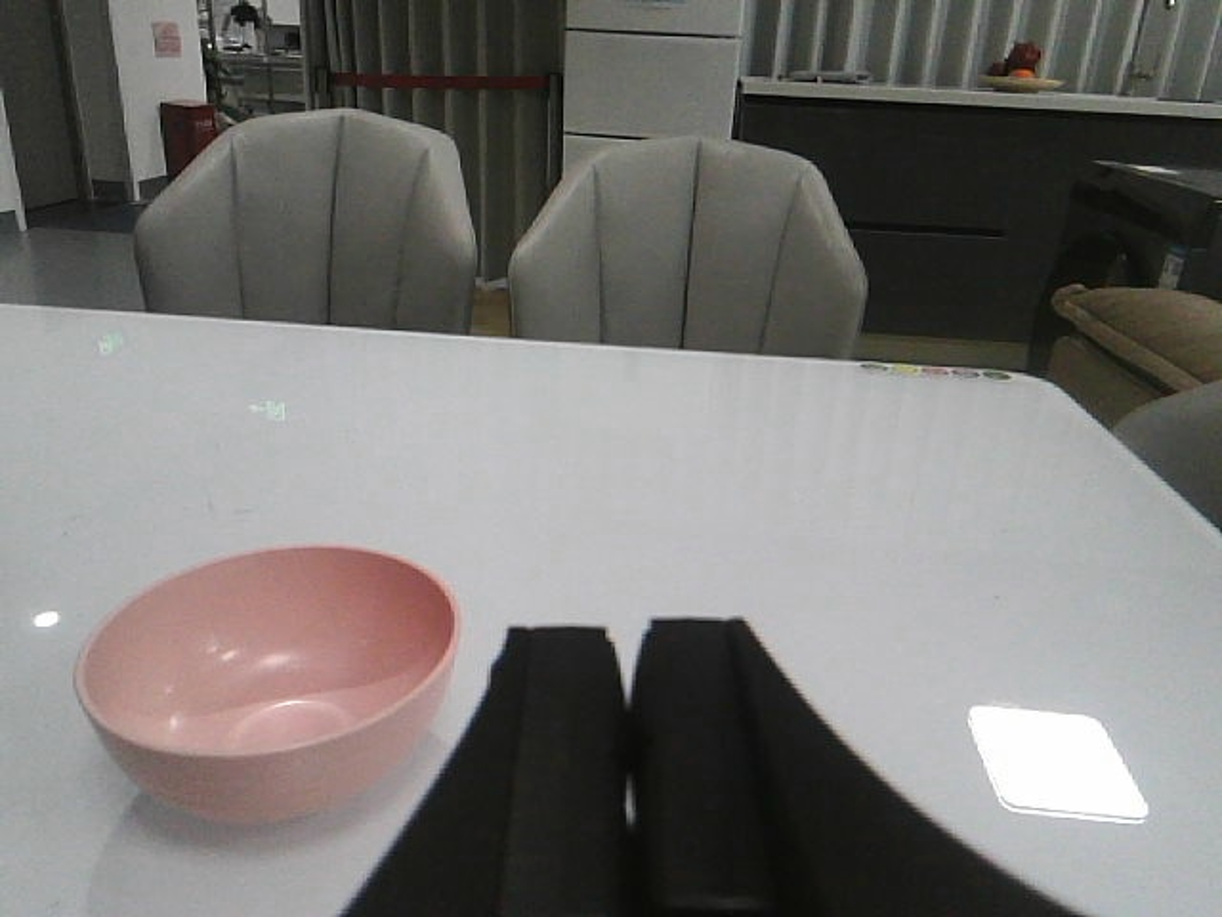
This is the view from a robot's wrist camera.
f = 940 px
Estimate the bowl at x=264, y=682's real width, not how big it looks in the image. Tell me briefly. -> The estimated width of the bowl at x=264, y=682 is 13.7 centimetres.
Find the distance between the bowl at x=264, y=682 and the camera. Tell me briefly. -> In this image, the depth of the bowl at x=264, y=682 is roughly 38.4 centimetres.
